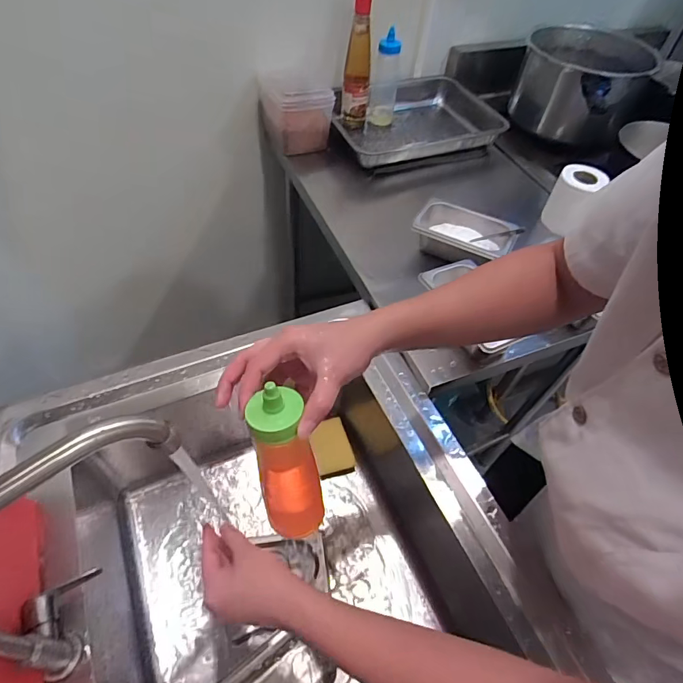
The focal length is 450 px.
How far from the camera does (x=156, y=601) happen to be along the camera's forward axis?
66.3 centimetres

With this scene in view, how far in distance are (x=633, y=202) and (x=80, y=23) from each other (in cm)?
95.1

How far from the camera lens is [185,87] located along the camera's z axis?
3.025ft

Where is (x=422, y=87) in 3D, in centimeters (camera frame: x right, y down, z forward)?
(20.7, -65.0, 114.7)

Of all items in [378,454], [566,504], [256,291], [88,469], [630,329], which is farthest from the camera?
[256,291]

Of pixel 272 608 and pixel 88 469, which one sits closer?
pixel 272 608

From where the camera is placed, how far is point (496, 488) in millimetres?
718

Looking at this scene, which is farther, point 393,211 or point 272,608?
point 393,211

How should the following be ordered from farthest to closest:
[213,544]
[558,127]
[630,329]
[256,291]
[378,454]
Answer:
[256,291]
[558,127]
[378,454]
[213,544]
[630,329]

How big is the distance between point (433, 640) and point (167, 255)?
1.198 metres

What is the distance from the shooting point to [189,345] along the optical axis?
1.603 metres

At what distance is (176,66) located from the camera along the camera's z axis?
882 millimetres

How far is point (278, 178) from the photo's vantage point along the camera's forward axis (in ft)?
4.079

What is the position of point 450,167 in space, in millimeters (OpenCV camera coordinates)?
(248, -396, 1019)

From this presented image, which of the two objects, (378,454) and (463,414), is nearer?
(378,454)

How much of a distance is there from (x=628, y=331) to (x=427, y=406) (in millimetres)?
337

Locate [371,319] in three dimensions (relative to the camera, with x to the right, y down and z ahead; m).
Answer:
(0.028, -0.020, 0.421)

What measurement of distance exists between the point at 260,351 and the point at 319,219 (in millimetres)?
580

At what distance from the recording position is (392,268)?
969mm

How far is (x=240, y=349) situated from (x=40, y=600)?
0.373 metres

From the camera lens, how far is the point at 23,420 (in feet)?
1.945

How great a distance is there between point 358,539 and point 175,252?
950 mm

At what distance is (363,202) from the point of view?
1005 mm
